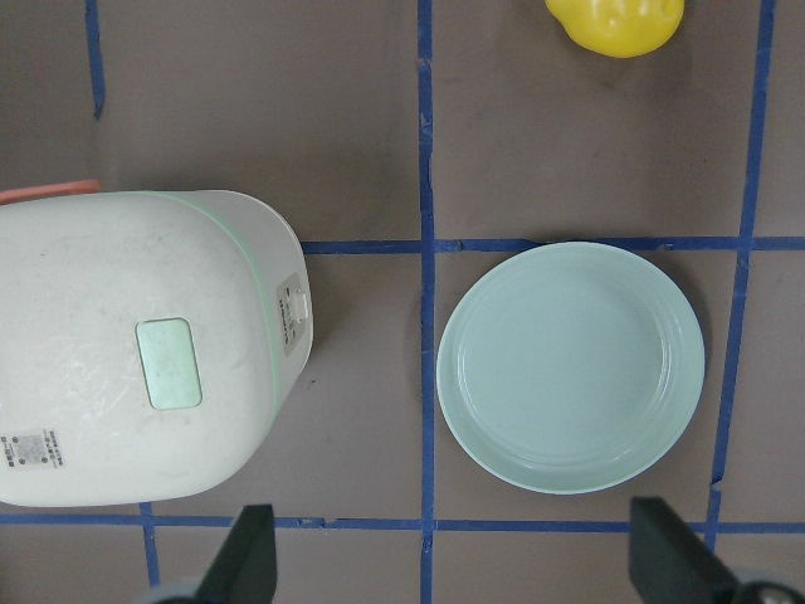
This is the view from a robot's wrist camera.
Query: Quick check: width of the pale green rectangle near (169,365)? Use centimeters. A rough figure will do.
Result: 3 centimeters
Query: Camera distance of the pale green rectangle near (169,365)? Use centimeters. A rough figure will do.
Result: 28 centimeters
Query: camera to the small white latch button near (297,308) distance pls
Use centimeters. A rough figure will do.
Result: 38 centimeters
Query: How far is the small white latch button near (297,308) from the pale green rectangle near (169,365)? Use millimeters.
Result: 109 millimeters
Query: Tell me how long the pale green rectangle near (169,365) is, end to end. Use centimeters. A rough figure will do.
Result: 4 centimeters
